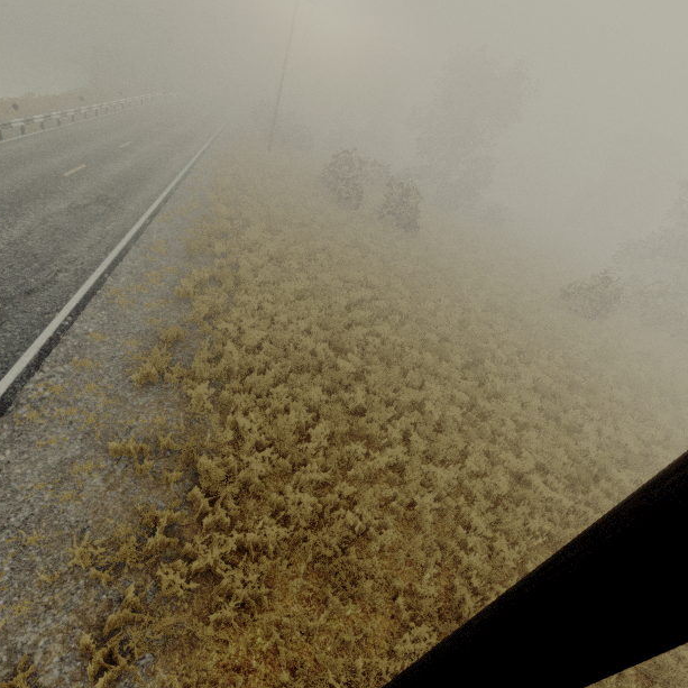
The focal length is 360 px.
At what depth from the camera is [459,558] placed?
6.78 metres

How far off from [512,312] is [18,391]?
1897 cm

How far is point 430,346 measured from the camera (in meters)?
12.8

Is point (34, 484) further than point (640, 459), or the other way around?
point (640, 459)

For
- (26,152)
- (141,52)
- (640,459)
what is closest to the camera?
(640,459)

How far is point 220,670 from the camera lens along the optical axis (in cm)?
471

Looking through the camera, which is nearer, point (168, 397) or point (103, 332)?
point (168, 397)

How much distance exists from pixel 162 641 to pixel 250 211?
1754 cm

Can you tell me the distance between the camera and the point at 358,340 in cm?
1197

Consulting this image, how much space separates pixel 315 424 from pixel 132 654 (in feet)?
16.5

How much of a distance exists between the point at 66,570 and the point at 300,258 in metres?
12.6

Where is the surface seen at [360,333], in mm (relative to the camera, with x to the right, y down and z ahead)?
(572, -334, 12118)

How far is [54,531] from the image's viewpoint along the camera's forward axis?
17.4 feet

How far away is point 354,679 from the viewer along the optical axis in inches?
187

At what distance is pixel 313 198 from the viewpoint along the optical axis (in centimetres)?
2537

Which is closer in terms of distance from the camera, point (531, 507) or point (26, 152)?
point (531, 507)

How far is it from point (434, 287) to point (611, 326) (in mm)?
11689

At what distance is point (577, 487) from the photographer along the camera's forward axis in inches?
367

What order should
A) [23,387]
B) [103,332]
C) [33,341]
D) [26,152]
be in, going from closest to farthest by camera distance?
[23,387]
[33,341]
[103,332]
[26,152]

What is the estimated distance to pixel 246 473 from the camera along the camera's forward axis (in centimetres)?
672
